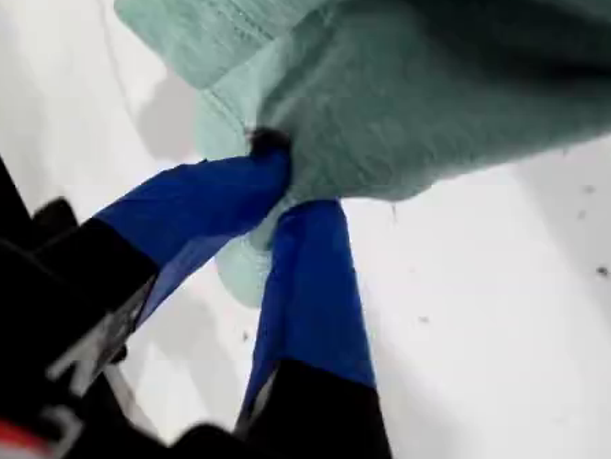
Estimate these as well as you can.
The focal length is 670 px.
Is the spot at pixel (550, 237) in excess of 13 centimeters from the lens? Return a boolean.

true

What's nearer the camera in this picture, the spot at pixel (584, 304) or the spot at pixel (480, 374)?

the spot at pixel (584, 304)

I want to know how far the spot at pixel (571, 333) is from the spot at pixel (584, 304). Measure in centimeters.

approximately 1.4 centimeters

